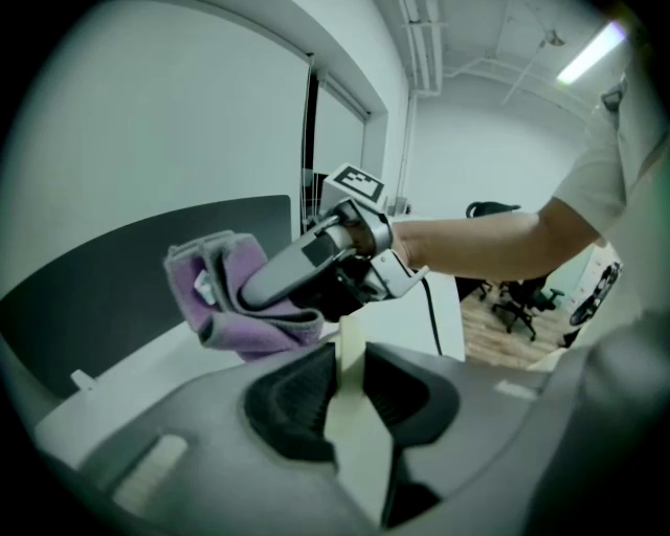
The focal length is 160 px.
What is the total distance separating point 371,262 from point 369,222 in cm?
3.8

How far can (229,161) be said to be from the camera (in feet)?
1.35

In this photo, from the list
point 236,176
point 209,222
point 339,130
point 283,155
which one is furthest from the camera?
point 339,130

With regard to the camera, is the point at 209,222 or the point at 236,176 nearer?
the point at 209,222

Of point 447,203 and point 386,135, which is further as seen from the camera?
point 447,203

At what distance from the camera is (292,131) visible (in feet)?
1.88

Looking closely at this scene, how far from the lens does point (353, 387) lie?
90 mm

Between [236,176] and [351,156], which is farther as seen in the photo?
[351,156]

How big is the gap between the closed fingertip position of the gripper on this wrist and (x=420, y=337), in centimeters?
31.0

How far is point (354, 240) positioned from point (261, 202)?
0.36 metres

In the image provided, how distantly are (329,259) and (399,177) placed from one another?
2.62 m

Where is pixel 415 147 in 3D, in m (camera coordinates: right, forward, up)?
(1.168, 2.038, 1.903)

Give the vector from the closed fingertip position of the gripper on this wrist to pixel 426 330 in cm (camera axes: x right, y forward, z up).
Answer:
(20.6, 24.5, -10.9)

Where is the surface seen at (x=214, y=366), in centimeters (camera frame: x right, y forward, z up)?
(-24.0, 21.9, -19.1)

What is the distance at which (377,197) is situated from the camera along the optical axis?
0.16m

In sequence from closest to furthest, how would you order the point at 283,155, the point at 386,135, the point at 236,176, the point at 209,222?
the point at 209,222 → the point at 236,176 → the point at 283,155 → the point at 386,135

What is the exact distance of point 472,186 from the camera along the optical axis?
1.85 m

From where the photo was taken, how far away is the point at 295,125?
0.57 m

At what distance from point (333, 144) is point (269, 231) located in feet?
2.90

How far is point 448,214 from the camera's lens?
219.0cm

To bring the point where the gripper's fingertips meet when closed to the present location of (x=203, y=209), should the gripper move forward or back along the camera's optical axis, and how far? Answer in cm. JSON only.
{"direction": "forward", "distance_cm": 15.2}

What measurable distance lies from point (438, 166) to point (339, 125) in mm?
1957

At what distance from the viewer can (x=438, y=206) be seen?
2.23 metres

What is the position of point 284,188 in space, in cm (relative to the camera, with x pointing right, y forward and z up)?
(-26.5, 66.2, 35.6)

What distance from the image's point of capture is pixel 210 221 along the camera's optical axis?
0.933 feet

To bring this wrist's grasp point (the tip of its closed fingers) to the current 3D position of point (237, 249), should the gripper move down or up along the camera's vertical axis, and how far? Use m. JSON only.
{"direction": "up", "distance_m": 0.065}

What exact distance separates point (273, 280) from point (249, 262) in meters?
0.03
